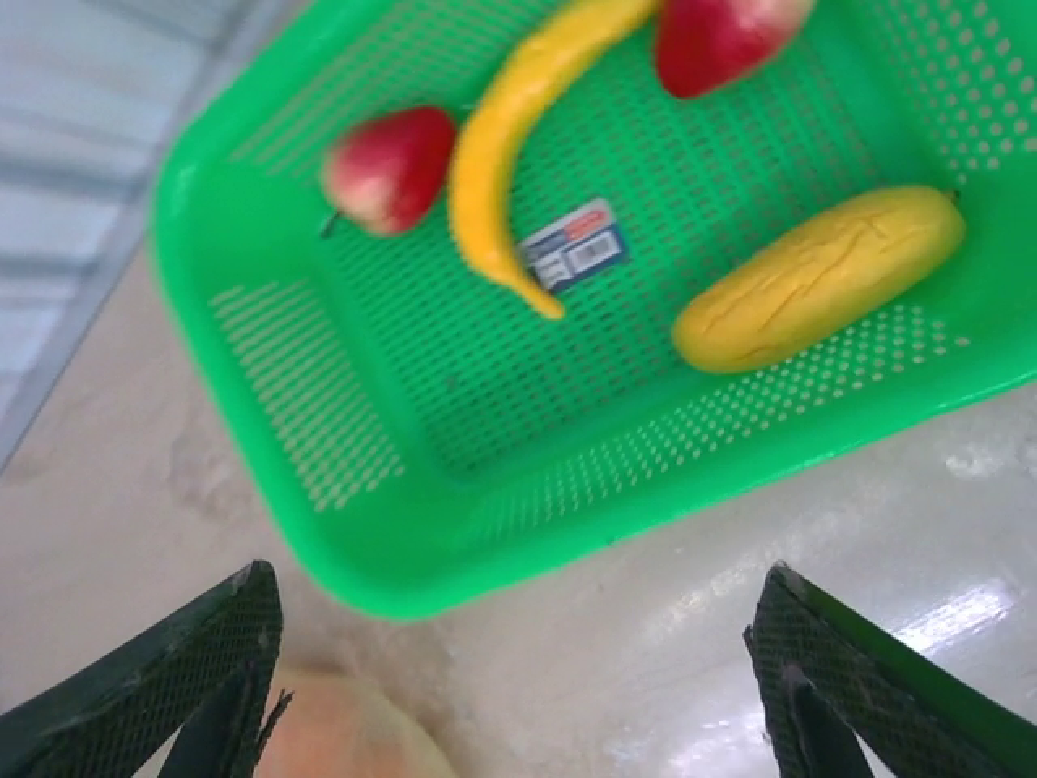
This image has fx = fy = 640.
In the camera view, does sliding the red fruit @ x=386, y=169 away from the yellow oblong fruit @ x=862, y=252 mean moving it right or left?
left

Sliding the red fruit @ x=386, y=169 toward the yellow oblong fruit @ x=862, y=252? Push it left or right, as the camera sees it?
right

